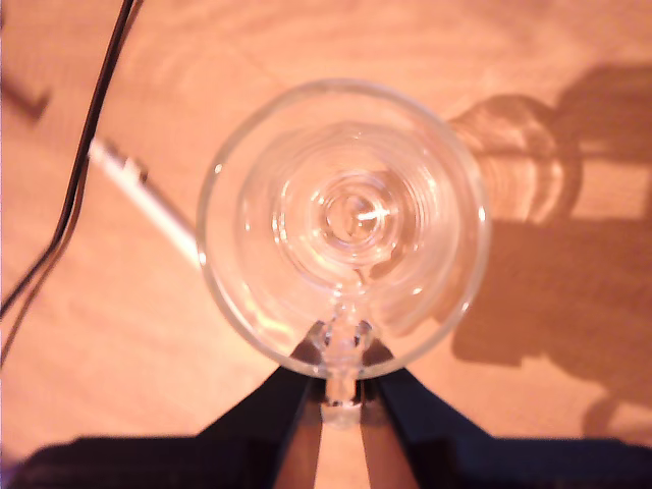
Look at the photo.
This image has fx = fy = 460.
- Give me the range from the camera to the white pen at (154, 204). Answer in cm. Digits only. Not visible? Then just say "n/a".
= 24.1
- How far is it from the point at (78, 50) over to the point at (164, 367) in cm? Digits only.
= 17.8
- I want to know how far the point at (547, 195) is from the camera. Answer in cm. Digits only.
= 20.2
